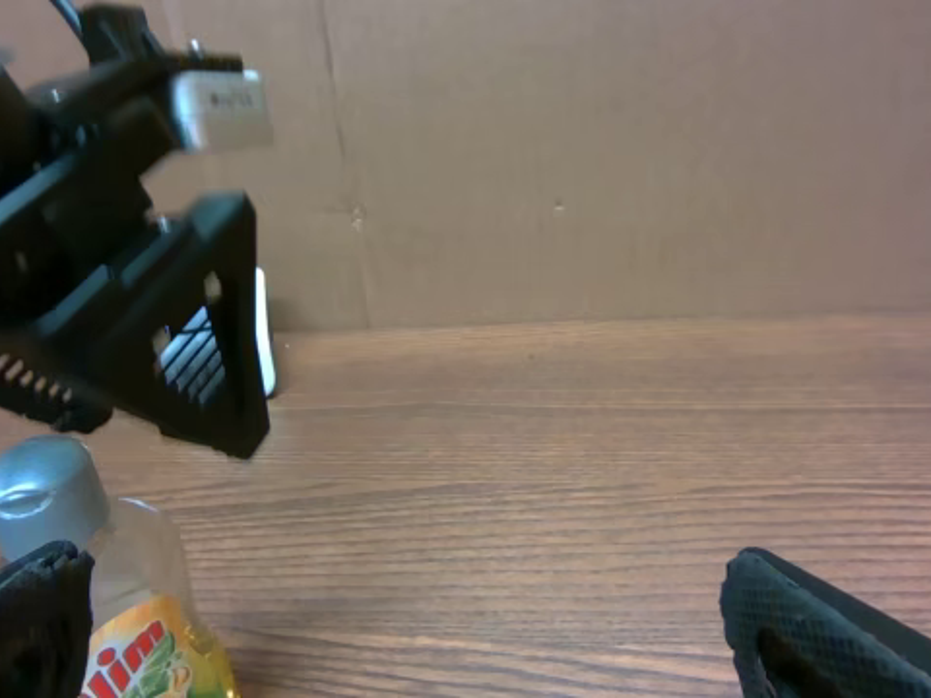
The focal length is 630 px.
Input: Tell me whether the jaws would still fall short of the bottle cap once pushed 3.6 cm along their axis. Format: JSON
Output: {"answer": true}
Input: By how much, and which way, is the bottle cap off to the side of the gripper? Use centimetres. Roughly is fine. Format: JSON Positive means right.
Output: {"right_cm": -11}
